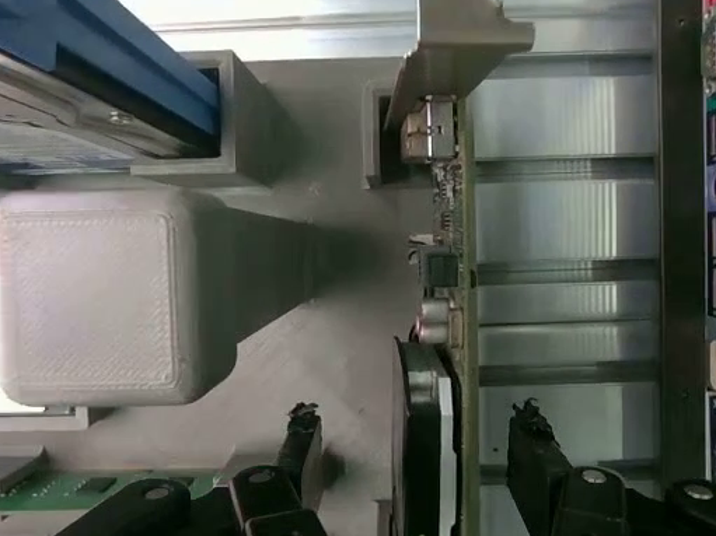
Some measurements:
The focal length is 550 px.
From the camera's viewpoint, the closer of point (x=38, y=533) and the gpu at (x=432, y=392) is the gpu at (x=432, y=392).
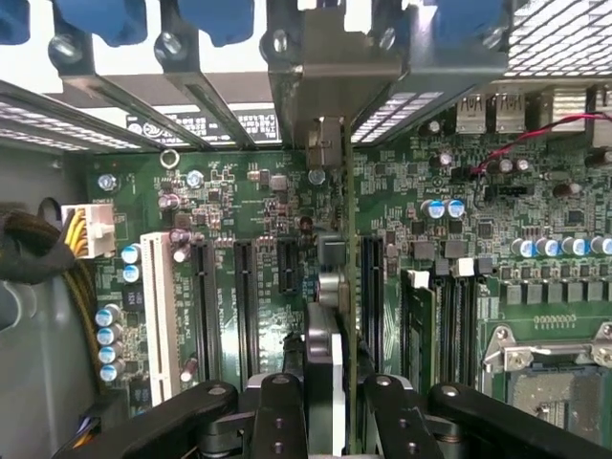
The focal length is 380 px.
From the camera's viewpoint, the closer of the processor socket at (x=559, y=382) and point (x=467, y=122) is point (x=467, y=122).
